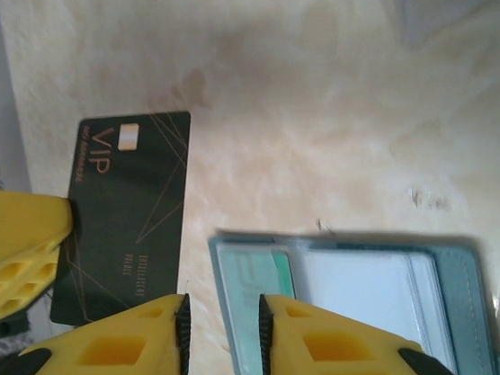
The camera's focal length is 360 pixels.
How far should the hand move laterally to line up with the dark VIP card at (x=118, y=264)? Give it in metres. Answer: It's 0.040 m to the left.
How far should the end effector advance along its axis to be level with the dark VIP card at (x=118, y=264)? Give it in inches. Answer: Around 1.5 in forward.
